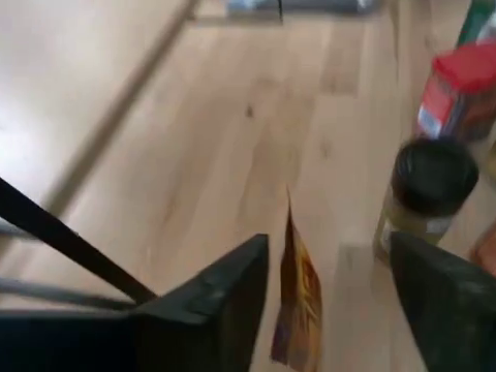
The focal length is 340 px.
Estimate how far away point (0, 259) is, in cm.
29.1
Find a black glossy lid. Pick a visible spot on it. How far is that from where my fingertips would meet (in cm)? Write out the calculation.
Where the fingertips would meet: at (326, 247), depth ~ 11.0 cm
Black glossy lid: at (436, 172), depth ~ 18.3 cm
Forward = object depth - fingertip depth = 18.3 - 11.0 = 7.3 cm
Right of the fingertips ~ 6.7 cm
Down from the fingertips ~ -2.8 cm
Straight-line distance = sqrt(forward**2 + right**2 + down**2) = sqrt(7.3**2 + 6.7**2 + (-2.8)**2) = 10.3 cm
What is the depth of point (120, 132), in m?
0.370
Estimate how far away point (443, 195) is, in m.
0.175
